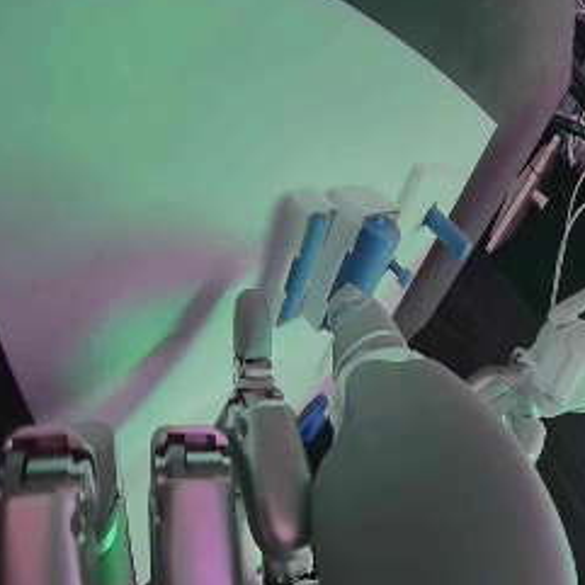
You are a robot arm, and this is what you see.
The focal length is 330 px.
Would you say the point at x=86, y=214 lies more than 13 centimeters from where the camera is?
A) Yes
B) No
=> B)
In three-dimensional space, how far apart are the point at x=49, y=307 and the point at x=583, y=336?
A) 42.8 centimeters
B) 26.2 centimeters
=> A)
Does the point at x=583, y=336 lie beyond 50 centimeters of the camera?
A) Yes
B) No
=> B)
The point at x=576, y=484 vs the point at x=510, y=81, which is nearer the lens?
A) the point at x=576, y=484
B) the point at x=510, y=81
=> B)
